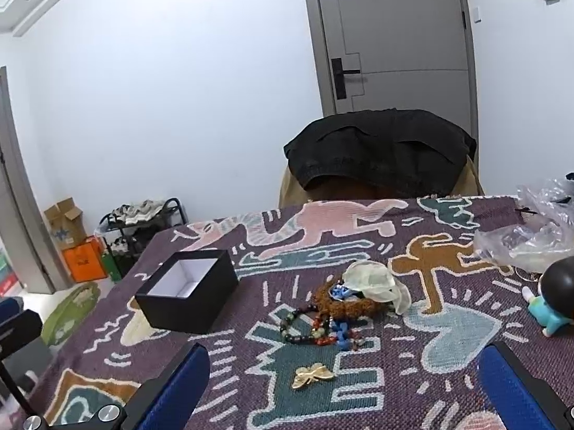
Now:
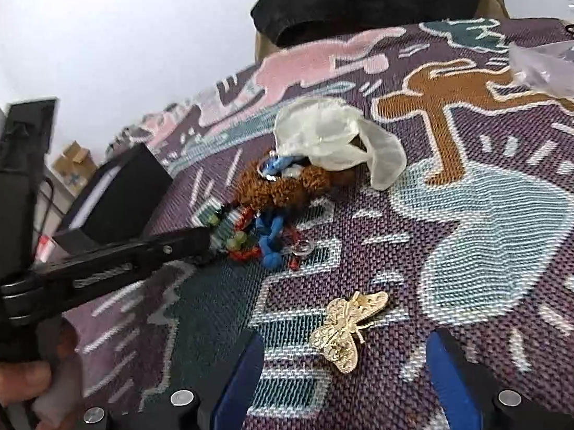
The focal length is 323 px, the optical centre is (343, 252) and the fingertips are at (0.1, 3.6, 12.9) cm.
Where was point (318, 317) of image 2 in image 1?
[373, 371]
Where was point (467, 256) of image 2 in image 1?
[444, 346]
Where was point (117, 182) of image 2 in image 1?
[208, 278]
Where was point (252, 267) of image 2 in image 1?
[328, 347]
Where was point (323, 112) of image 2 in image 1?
[376, 269]
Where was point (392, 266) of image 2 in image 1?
[407, 350]
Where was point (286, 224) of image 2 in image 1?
[348, 327]
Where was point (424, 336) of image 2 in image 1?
[426, 378]
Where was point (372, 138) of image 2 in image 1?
[398, 287]
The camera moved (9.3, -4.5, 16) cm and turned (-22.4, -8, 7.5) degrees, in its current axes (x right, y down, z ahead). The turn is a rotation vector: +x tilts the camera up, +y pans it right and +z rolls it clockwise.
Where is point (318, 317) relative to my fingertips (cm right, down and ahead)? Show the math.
Same point in image 1: (373, 371)
Lens distortion: small
With the camera's turn undone = (373, 371) rotated by (22.4, 8, -7.5) degrees = (423, 233)
Parallax in x = 423 - 318 = 105 px
Pixels from centre = 423 - 343 = 80 px
Depth = (focal length × move right - pixels from centre × move ahead) / parallax = (323 × 9.3 - 80 × 16) / 105 = (3003.9 - 1280) / 105 = 1723.9 / 105 = 16.4 cm
Right of the camera = (x - centre x) × depth / focal length = (318 - 343) × 16.4 / 323 = -1.3 cm
Down from the camera = (y - centre y) × depth / focal length = (317 - 252) × 16.4 / 323 = 3.3 cm
From the fingertips = (right, down, depth) - fingertips = (-1.3, 3.3, 16.4) - (0.1, 3.6, 12.9) = (-1.4, -0.3, 3.5) cm
Between the fingers? no
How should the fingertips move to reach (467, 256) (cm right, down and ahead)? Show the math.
Same point in image 1: (444, 346)
Lens distortion: too large to triangulate
Depth ≈ 14.9 cm
Right of the camera ≈ 6.1 cm
Down from the camera ≈ 0.2 cm
From the fingertips = (right, down, depth) - fingertips = (6.1, 0.2, 14.9) - (0.1, 3.6, 12.9) = (6.0, -3.4, 2.0) cm
Between the fingers? no
